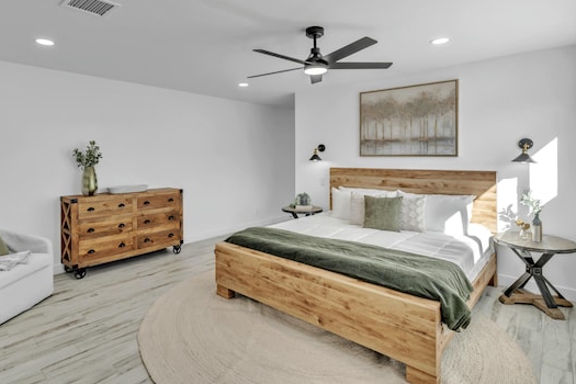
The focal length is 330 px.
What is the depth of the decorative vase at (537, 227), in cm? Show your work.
Edges: (536, 212), (537, 242)
Real size ≈ 27.1 cm
Apparent size = √((537 − 536)² + (242 − 212)²) = 30 px
Distance from the camera = focal length × real size / apparent size = 330 × 27.1 / 30 = 298.1 cm
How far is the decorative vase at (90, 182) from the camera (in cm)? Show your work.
Edges: (89, 166), (89, 196)
Real size ≈ 37.7 cm
Apparent size = 196 − 166 = 30 px
Distance from the camera = focal length × real size / apparent size = 330 × 37.7 / 30 = 414.7 cm
